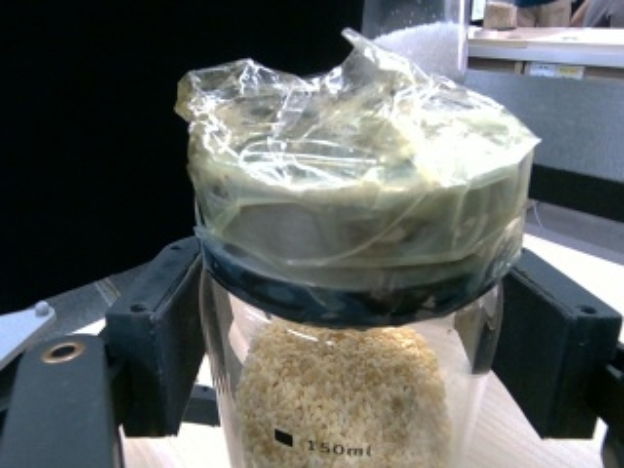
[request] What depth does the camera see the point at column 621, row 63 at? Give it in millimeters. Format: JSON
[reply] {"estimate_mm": 1298}
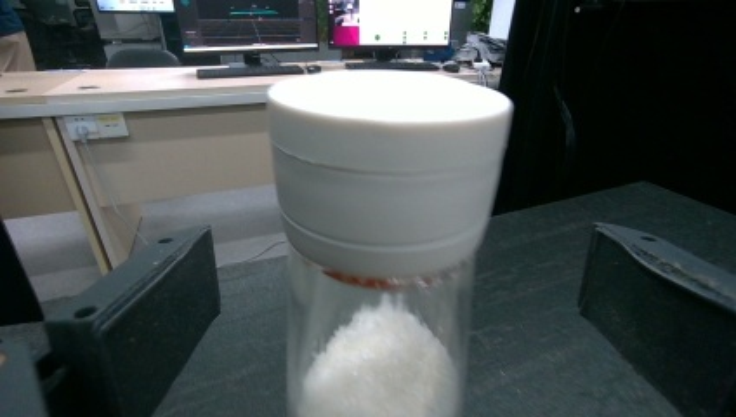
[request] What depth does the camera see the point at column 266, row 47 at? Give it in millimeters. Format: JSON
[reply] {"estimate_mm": 1702}
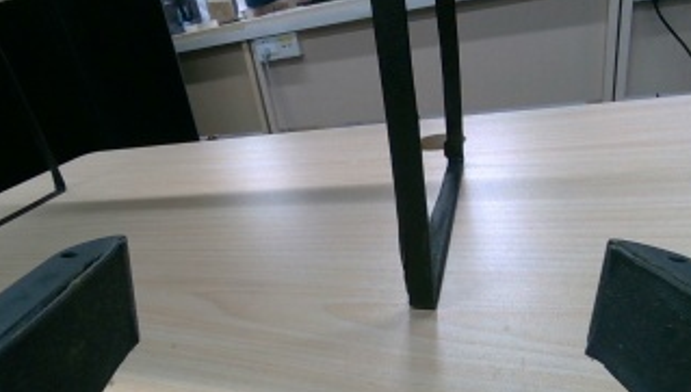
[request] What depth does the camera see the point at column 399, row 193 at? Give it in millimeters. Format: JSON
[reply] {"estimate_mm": 202}
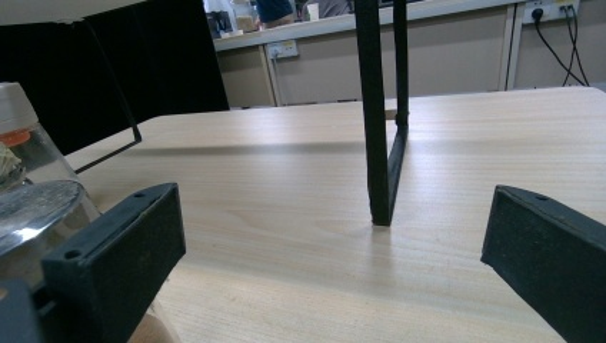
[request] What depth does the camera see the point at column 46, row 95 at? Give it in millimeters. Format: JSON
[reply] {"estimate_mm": 1148}
